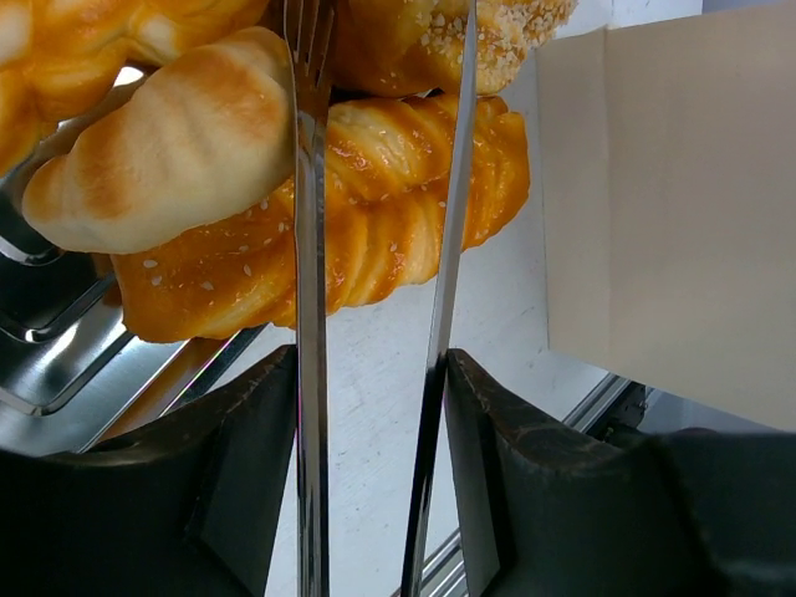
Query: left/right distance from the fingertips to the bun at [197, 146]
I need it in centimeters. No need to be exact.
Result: left 5 centimeters
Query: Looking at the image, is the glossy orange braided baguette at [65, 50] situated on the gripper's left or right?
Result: left
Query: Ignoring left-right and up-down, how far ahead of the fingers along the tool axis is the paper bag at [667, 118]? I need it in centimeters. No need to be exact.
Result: roughly 18 centimeters
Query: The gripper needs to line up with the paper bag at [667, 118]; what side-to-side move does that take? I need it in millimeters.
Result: right 169 millimeters
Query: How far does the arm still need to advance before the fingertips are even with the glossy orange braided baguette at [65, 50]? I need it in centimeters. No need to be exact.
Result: roughly 8 centimeters
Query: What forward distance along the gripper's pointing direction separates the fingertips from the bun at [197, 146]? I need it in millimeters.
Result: roughly 44 millimeters
